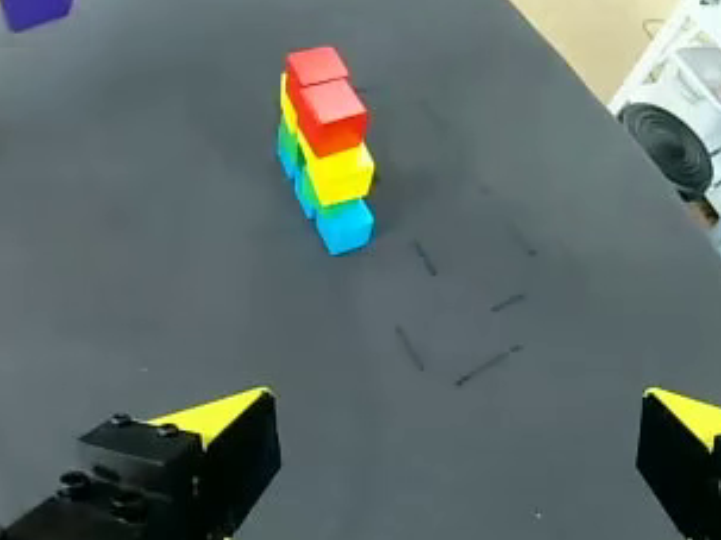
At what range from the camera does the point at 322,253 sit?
1.177 feet

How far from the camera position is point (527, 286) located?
0.371 m

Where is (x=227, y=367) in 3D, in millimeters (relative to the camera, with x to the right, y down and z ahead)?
(-87, 62, 311)

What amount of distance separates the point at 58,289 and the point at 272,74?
26.3cm

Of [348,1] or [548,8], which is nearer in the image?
[348,1]

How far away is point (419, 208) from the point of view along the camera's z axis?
39.0cm

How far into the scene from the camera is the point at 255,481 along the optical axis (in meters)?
0.098

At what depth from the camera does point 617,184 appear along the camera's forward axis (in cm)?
43.9

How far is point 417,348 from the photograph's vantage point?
33.6 centimetres

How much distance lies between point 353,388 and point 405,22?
0.394 meters

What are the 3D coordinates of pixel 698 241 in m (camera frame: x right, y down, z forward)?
(0.336, -0.023, 0.423)

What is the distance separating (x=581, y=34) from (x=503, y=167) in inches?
75.98

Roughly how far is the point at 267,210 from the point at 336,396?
144 mm

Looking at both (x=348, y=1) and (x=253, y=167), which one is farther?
(x=348, y=1)

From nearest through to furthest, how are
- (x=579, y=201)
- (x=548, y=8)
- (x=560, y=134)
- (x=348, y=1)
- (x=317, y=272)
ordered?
(x=317, y=272)
(x=579, y=201)
(x=560, y=134)
(x=348, y=1)
(x=548, y=8)

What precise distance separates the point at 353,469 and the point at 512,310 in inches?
6.49

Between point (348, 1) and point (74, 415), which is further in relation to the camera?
point (348, 1)

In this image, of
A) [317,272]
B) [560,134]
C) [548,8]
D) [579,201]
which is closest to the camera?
[317,272]

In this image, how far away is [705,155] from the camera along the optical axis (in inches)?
42.74

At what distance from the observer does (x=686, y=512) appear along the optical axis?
0.075 meters

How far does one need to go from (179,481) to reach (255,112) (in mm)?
382

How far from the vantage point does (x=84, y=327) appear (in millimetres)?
305

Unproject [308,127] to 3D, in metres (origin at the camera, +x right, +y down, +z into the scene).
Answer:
(-0.032, -0.080, 0.280)
